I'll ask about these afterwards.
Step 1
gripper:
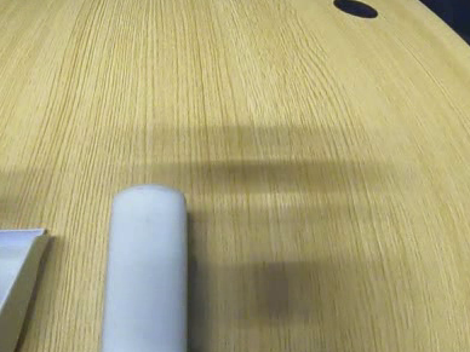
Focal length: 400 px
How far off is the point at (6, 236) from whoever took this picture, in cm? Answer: 17.8
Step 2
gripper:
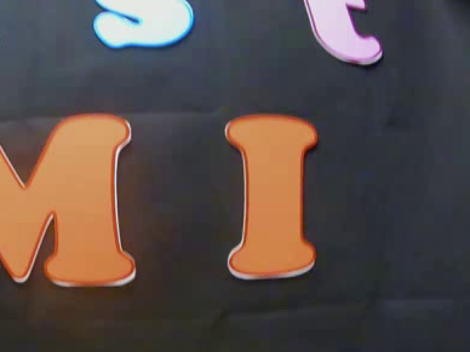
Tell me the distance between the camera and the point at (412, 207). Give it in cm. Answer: 59.0
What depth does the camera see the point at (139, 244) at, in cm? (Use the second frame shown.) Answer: 48.3
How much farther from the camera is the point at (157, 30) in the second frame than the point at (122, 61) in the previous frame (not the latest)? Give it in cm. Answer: 24.4
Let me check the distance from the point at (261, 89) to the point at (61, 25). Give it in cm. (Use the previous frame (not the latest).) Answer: 21.3
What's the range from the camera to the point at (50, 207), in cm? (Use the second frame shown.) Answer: 46.3
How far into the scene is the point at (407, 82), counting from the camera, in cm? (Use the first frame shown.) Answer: 29.5
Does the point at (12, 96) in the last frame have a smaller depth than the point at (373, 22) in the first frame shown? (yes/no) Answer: No
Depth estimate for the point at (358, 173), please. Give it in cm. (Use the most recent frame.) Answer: 56.9
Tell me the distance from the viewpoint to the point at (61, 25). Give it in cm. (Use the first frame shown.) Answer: 32.4
